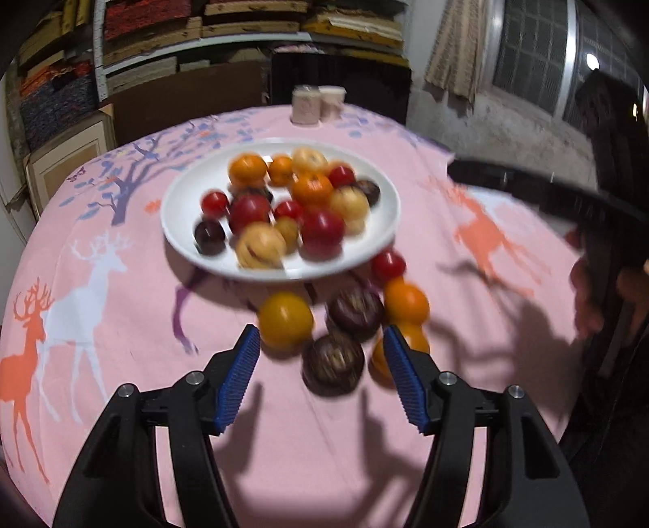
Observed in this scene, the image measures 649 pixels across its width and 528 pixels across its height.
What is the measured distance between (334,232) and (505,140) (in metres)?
1.521

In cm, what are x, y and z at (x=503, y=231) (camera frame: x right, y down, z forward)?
(26.9, -5.3, 29.3)

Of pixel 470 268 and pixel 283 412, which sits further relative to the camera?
pixel 470 268

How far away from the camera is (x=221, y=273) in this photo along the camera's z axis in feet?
0.550

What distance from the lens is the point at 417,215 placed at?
28.9 cm

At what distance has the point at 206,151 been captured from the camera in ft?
1.269

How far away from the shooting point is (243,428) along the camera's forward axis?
128mm

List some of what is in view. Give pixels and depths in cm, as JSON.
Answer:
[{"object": "counter", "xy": [122, 325], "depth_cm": 15.8}, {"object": "orange", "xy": [407, 303], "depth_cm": 16.8}, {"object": "dark purple fruit", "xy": [333, 364], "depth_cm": 14.3}, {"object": "yellow fruit", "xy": [285, 320], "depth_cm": 15.2}]

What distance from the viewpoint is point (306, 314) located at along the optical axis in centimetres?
15.9

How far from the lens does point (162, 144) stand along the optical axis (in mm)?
421

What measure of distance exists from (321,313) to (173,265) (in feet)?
0.482

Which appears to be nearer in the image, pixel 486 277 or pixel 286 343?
pixel 286 343

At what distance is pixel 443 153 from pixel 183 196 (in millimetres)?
502

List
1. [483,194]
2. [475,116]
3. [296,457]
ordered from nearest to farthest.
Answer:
1. [296,457]
2. [483,194]
3. [475,116]

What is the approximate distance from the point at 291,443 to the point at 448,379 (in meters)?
0.107

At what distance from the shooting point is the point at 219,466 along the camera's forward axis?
0.350ft

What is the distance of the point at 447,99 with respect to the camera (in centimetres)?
122.6

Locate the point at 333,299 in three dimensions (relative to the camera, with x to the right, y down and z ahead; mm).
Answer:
(9, 24, 181)
